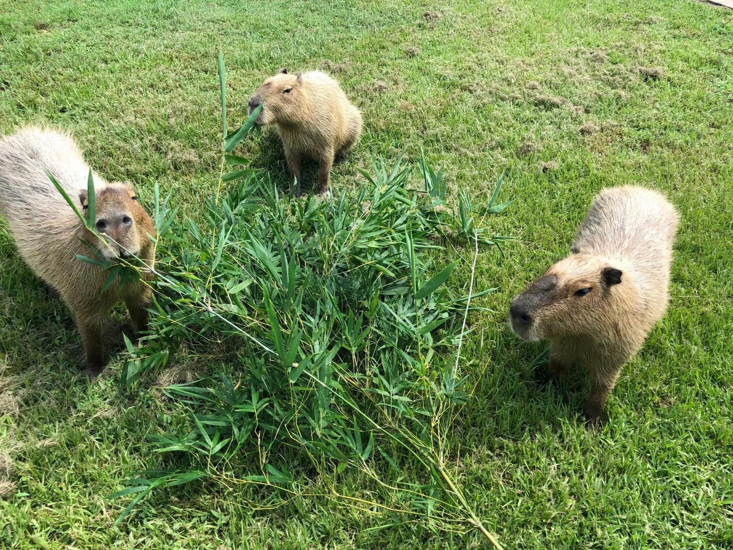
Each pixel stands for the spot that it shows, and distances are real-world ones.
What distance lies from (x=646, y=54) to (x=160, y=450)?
21.9 ft

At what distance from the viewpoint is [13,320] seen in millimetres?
2959

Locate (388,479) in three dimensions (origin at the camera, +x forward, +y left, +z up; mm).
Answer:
(2209, -108, -1025)

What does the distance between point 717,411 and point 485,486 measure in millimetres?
1403

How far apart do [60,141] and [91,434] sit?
2391 millimetres

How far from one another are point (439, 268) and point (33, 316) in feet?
9.35

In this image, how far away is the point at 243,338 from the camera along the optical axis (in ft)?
9.20

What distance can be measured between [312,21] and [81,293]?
5.61 meters

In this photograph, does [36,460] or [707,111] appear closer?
[36,460]

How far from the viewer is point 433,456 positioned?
2188 mm

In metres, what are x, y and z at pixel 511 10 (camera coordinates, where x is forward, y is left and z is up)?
(6.69, -2.21, 4.02)

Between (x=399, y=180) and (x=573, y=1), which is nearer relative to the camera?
(x=399, y=180)

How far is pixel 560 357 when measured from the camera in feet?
8.14

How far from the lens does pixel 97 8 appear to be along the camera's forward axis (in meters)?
6.76

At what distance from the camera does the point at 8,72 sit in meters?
5.37

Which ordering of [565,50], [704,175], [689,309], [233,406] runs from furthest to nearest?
[565,50]
[704,175]
[689,309]
[233,406]

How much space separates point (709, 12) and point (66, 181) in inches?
323

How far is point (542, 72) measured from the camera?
537 cm

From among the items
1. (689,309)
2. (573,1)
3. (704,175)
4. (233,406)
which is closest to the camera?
(233,406)

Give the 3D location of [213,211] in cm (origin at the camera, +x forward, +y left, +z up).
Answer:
(295, 102, 43)

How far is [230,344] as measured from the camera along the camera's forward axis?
112 inches

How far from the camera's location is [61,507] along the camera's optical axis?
7.08ft

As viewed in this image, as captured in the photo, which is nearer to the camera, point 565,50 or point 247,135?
point 247,135
